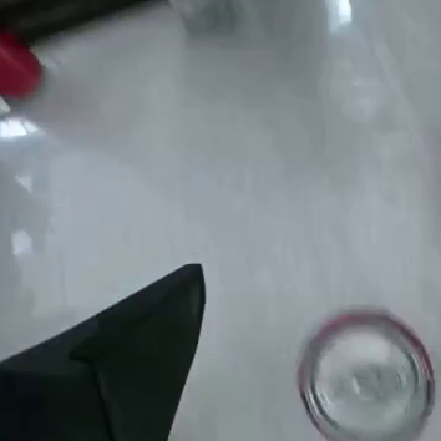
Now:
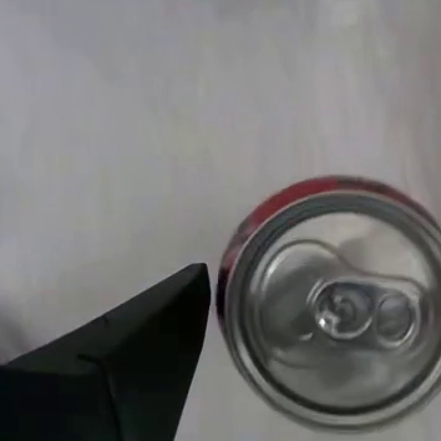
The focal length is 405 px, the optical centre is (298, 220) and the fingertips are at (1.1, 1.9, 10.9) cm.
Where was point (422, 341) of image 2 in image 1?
[408, 391]
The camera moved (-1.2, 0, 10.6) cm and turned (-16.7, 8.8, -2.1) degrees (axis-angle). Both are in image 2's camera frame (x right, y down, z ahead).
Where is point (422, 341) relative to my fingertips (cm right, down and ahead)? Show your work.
Same point in image 1: (408, 391)
Lens distortion: small
With the camera's turn undone = (408, 391) rotated by (16.7, -8.8, 2.1) degrees = (334, 263)
Shift in x = 334 - 422 = -88 px
Pixels from centre = 334 - 298 = 36 px
Depth = (focal length * move right - pixels from centre * move ahead) / shift = (405 * (-1.2) - 36 * 10.6) / (-88) = (-486 - 381.6) / (-88) = -867.6 / (-88) = 9.9 cm
Right of the camera = (x - centre x) * depth / focal length = (422 - 298) * 9.9 / 405 = 3.0 cm
Down from the camera = (y - centre y) * depth / focal length = (341 - 220) * 9.9 / 405 = 3.0 cm
From the fingertips = (right, down, depth) - fingertips = (3.0, 3.0, 9.9) - (1.1, 1.9, 10.9) = (1.9, 1.1, -1.0) cm
Would closing now pinch that exact spot? yes
